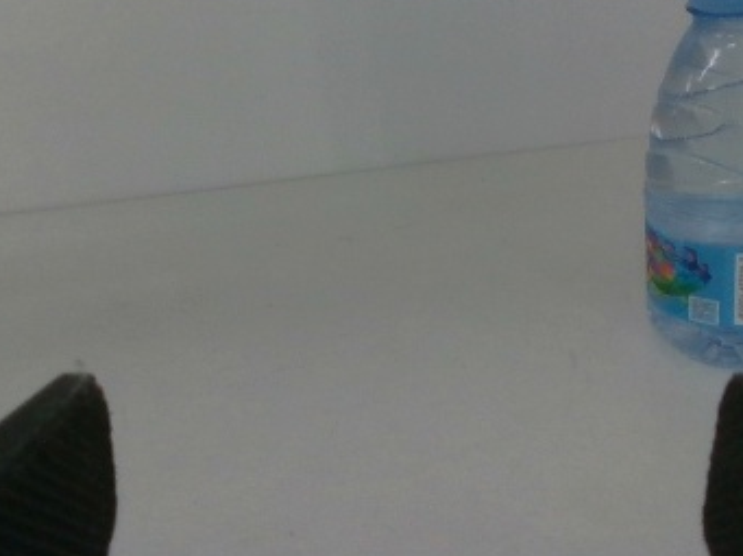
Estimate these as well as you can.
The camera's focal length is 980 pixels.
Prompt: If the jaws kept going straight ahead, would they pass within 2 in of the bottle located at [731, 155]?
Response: no

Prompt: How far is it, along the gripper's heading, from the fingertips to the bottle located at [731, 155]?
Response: It's 0.257 m.

